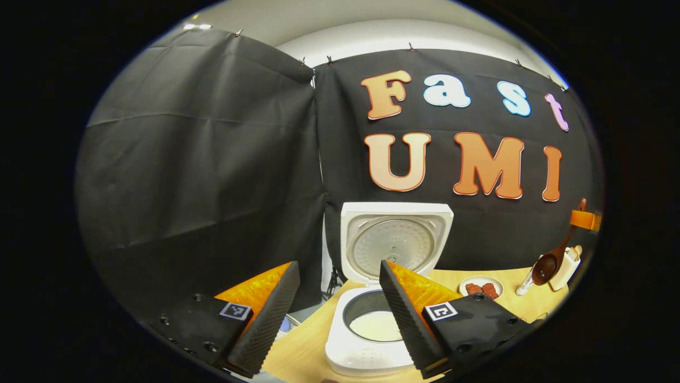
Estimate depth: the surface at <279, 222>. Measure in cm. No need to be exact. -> 79 cm
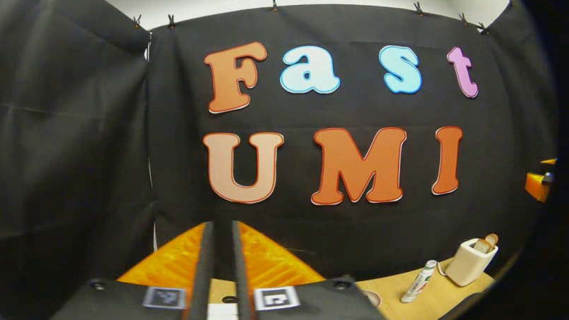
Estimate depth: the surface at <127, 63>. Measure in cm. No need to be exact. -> 79 cm
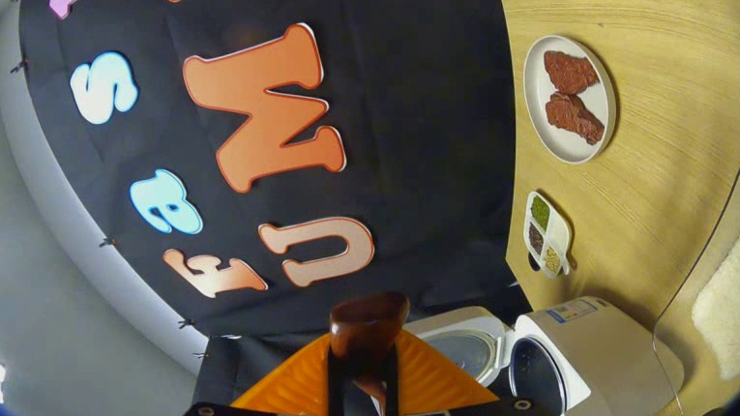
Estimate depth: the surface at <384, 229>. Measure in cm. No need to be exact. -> 89 cm
